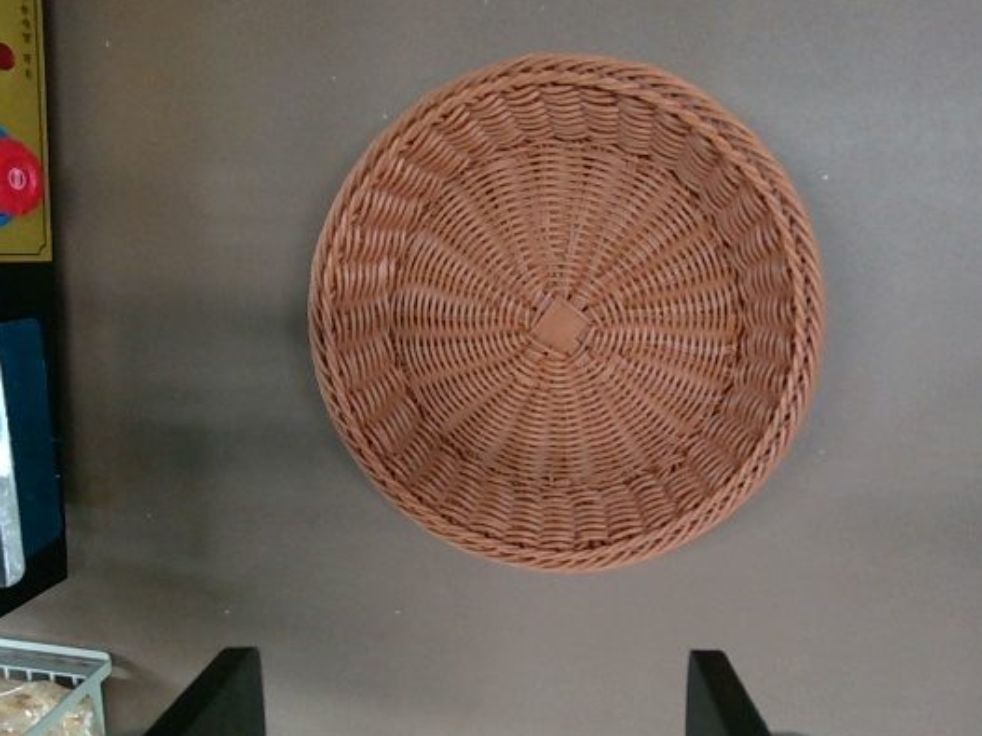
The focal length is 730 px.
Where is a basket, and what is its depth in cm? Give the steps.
Position in the image: (569, 287)
Edge pixels: (566, 56), (566, 571)
Apparent size = 571 - 56 = 515 px
Actual size ≈ 29.3 cm
Depth = focal length * actual size / apparent size = 730 * 29.3 / 515 = 41.5 cm
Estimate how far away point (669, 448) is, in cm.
46.7
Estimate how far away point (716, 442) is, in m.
0.448
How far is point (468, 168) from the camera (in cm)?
43.9
